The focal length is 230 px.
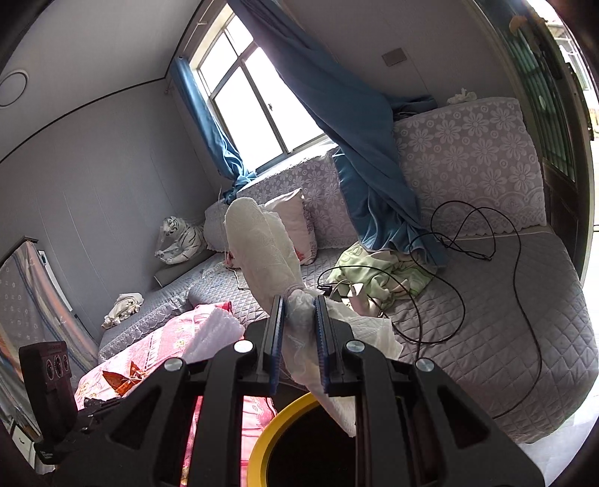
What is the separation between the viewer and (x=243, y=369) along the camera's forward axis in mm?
69

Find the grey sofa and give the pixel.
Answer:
(505, 337)

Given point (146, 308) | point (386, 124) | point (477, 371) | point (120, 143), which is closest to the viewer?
point (477, 371)

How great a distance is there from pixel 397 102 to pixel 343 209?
57.5 cm

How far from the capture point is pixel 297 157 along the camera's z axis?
151.1 centimetres

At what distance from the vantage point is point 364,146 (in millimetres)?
782

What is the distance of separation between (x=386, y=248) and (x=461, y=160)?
0.43 metres

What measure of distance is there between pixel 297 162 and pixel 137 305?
1.81 meters

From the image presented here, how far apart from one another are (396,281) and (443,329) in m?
0.21

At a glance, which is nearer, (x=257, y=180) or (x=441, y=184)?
(x=441, y=184)

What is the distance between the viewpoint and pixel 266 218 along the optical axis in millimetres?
168

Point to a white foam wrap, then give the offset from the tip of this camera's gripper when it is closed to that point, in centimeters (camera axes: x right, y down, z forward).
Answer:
(262, 240), offset (-2.5, -3.9, 2.1)

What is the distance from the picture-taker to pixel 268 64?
4.788 feet

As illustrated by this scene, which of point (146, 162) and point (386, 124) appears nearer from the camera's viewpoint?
point (386, 124)

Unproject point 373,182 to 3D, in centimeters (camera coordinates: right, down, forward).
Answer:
(26.8, -22.1, 78.3)

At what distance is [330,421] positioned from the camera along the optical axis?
27.7cm

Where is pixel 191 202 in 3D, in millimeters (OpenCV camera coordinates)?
(-1310, -498, 2545)

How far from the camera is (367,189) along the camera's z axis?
83.6 centimetres

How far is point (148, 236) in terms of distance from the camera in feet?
7.18
